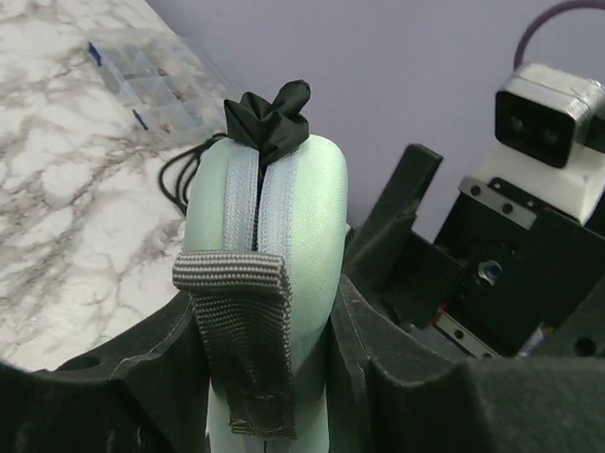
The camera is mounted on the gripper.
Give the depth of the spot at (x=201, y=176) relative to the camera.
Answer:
12 cm.
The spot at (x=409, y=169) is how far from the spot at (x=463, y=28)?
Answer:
52 cm.
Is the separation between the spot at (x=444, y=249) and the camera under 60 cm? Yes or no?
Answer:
Yes.
